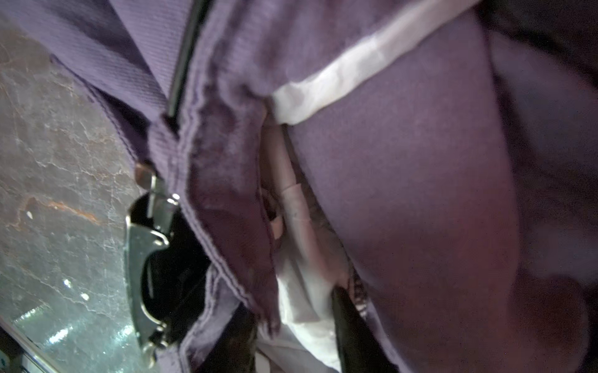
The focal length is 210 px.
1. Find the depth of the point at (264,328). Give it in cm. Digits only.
8.2
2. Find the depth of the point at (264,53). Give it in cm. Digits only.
5.2
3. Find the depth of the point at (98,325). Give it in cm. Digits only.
18.8
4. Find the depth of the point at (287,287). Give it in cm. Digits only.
9.7
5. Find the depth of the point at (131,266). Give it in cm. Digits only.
8.9
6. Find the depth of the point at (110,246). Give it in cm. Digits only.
16.2
